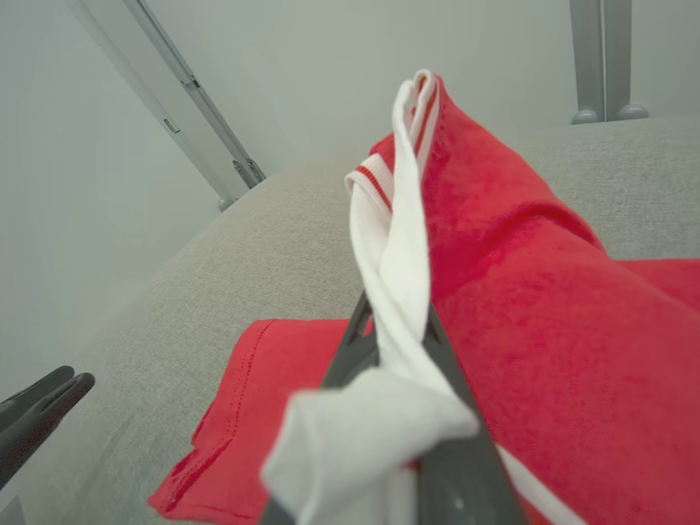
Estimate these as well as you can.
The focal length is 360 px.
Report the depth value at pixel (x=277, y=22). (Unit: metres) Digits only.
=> 0.752
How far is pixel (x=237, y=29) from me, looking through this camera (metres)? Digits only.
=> 0.823
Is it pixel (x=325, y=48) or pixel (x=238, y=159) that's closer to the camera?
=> pixel (x=325, y=48)
